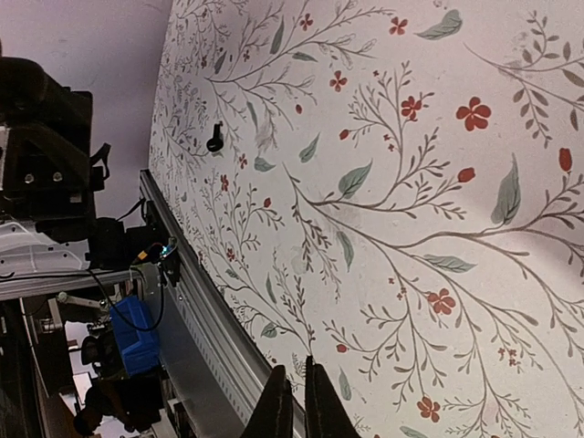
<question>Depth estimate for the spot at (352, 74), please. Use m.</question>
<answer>0.178 m</answer>
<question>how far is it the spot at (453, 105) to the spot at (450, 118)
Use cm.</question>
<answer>0.7 cm</answer>
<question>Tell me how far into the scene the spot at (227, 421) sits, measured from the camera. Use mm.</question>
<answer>433 mm</answer>
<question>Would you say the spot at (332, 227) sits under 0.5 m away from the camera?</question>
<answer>yes</answer>
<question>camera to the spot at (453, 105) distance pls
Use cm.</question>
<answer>13.2 cm</answer>
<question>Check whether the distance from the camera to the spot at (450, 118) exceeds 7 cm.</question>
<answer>yes</answer>
